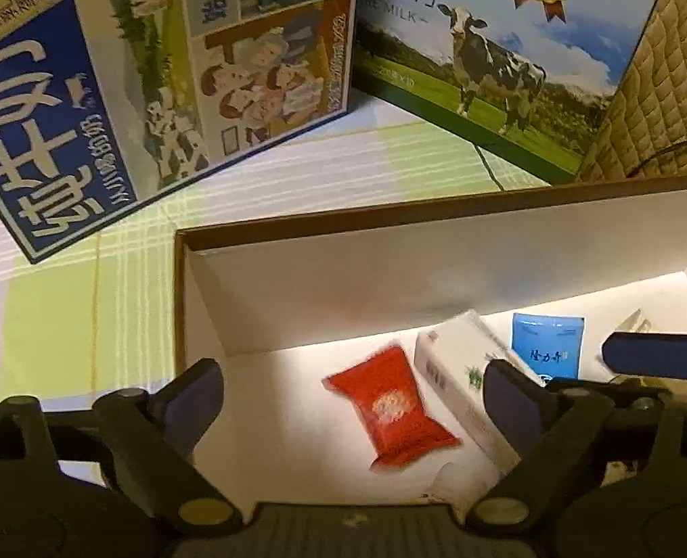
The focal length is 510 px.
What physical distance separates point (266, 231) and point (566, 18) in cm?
23.4

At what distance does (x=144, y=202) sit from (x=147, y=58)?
0.11 m

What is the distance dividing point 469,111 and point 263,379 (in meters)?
0.25

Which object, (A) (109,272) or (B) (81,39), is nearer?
(B) (81,39)

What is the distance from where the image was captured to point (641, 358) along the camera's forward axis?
0.18 metres

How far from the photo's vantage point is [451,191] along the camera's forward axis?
0.37 m

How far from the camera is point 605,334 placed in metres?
0.30

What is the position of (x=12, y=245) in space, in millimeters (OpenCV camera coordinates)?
(-247, -21, 318)

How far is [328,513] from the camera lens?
2.46 inches

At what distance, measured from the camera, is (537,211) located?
217 millimetres

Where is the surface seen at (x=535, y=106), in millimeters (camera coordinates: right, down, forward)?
(138, -123, 330)

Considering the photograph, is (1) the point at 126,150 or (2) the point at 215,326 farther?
(1) the point at 126,150

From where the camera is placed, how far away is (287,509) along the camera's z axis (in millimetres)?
63

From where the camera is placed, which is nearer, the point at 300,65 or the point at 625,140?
the point at 300,65

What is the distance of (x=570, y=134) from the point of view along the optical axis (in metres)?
0.33

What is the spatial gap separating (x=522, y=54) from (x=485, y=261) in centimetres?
16.4

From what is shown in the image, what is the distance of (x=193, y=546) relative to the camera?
0.181 feet

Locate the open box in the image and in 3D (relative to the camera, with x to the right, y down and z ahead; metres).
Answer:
(503, 215), at (0.071, -0.028, 0.214)
